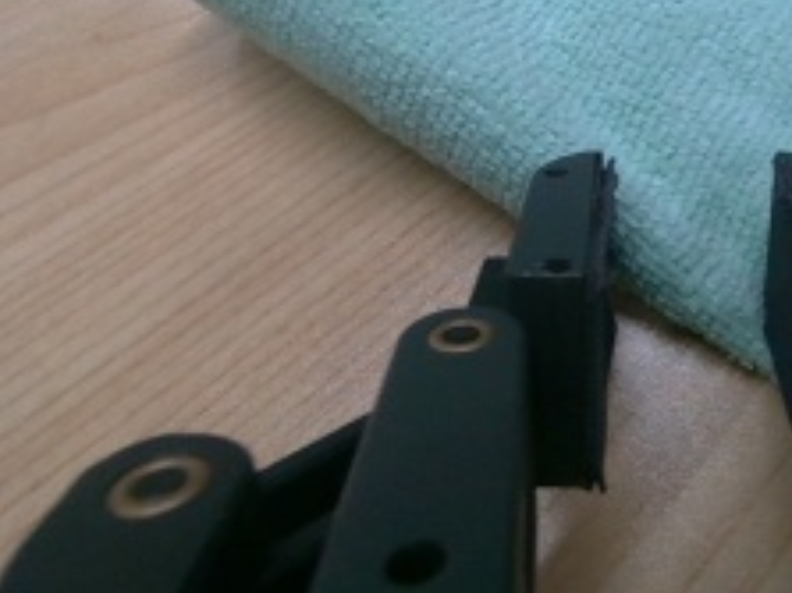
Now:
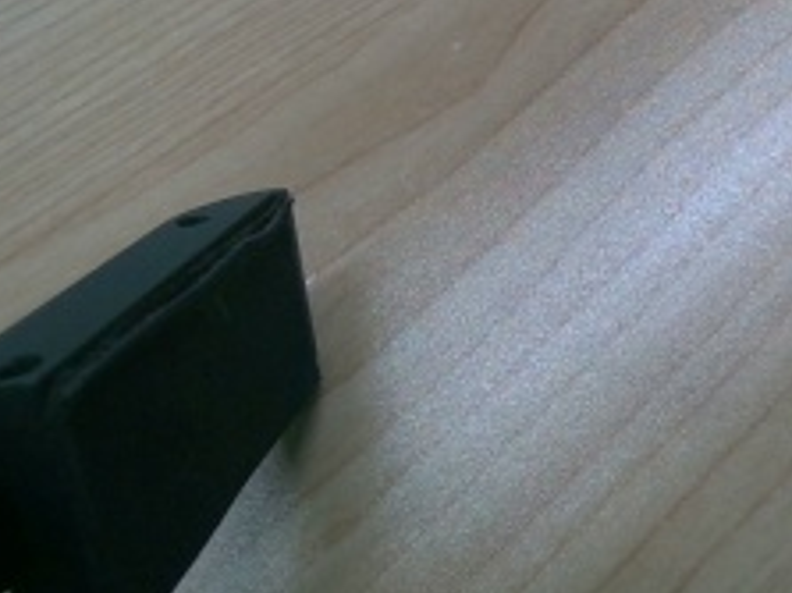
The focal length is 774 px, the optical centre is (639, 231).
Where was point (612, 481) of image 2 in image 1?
out of view
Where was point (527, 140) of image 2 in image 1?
out of view
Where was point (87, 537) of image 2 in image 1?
on the gripper
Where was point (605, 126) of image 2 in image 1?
out of view
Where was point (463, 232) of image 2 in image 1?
out of view
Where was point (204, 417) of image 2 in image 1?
on the gripper
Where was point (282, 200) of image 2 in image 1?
on the gripper
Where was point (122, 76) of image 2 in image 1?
out of view
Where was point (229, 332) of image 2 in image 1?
on the gripper
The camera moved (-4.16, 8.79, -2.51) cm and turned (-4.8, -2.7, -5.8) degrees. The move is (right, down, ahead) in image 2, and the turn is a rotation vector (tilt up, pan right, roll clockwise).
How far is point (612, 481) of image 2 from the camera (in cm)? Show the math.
Match in image 1: out of view, so can't triangulate
Depth ≈ 9.1 cm
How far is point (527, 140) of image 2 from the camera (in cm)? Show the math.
Match in image 1: out of view, so can't triangulate
Depth ≈ 10.8 cm
